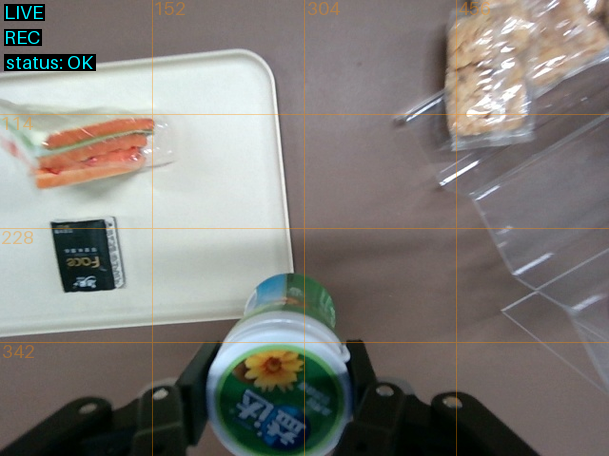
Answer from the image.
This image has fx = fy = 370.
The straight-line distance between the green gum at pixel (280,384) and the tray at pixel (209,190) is 281 mm.
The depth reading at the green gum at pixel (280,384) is 127 mm.
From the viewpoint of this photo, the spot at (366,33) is 349 mm away.
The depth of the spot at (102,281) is 365 mm.
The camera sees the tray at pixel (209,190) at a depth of 376 mm.
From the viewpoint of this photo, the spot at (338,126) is 365 mm away.
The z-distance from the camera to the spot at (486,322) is 398 mm.
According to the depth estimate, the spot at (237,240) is 384 mm from the camera.
